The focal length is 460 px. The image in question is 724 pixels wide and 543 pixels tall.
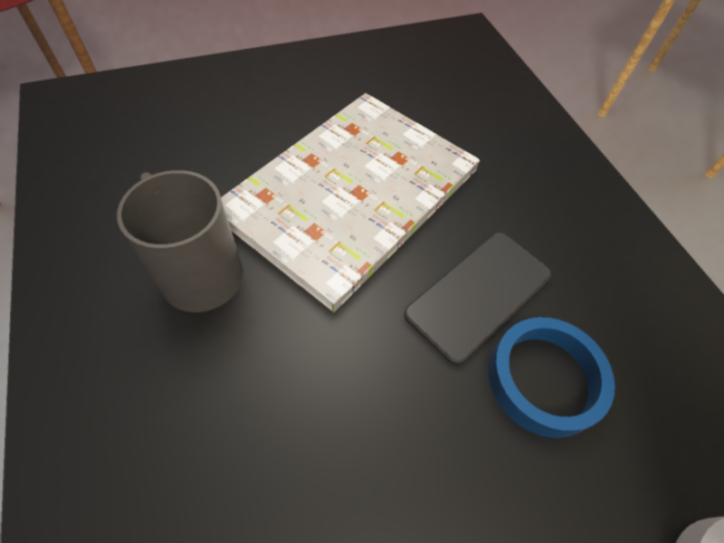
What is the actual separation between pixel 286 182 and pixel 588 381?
13.50 inches

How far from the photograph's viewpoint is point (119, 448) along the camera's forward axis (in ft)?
1.162

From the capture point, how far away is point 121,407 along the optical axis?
14.58 inches

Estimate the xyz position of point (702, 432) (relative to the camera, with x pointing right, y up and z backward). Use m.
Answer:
(0.282, -0.133, -0.383)

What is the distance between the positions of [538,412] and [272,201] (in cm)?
31.0

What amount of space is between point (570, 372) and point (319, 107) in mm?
412

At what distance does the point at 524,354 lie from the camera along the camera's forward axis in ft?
1.353

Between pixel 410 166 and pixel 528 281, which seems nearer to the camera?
pixel 528 281

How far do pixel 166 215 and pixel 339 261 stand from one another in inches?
6.20

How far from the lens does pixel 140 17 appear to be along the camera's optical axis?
1742 mm

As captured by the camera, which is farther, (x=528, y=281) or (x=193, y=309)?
(x=528, y=281)

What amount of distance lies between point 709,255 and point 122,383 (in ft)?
4.816

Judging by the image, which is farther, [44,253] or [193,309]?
[44,253]

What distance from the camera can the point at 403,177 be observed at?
495mm

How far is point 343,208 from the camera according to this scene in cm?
46.9

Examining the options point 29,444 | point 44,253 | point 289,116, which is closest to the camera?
point 29,444

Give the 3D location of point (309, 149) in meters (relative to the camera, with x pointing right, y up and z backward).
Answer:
(-0.058, 0.134, -0.510)

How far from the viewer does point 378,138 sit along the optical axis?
0.526m

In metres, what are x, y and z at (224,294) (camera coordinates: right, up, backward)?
(-0.123, -0.021, -0.415)

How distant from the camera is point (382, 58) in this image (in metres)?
0.635

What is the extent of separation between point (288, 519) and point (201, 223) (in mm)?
259

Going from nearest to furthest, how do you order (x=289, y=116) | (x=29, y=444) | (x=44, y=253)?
(x=29, y=444) → (x=44, y=253) → (x=289, y=116)

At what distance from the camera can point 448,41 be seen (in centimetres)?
66.5
